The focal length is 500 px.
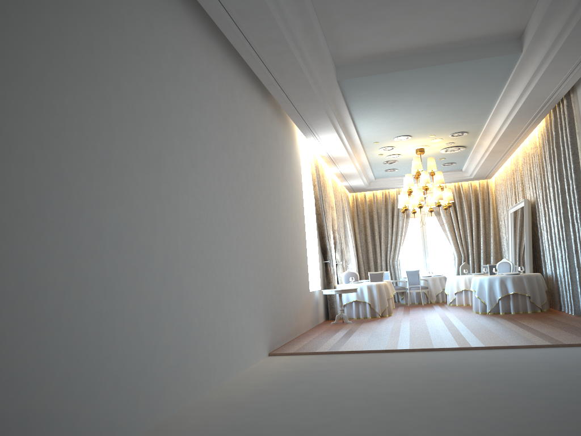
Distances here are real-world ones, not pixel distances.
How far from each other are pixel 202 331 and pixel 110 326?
5.46ft

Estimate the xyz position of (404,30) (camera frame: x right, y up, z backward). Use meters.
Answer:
(1.67, 2.74, -7.36)

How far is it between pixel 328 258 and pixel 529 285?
4.65m

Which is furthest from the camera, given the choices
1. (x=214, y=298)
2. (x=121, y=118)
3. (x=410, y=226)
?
(x=410, y=226)

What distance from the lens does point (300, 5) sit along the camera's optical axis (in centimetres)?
595

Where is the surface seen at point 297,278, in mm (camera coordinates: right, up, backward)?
(126, -1171, -9749)

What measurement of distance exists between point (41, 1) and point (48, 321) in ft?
6.64

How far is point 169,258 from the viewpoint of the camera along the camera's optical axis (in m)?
4.65

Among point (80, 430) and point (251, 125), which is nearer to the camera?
point (80, 430)

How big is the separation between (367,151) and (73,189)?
1088 cm

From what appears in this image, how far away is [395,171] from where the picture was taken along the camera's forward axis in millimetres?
16285

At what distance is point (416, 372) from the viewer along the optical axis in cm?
554

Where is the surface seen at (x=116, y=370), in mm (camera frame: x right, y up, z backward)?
(-1271, -1114, -3664)

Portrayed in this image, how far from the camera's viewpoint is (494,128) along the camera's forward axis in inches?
460

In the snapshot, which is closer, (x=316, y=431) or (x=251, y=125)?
(x=316, y=431)

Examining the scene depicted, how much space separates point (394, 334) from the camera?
870cm

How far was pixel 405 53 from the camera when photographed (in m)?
8.12

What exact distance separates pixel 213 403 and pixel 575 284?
8150 mm

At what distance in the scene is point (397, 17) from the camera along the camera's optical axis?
696 cm

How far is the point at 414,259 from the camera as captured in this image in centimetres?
2458

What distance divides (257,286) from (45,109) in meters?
4.51

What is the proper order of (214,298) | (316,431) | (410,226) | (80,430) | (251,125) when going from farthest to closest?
(410,226) > (251,125) > (214,298) > (316,431) > (80,430)

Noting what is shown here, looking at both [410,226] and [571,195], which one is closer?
[571,195]
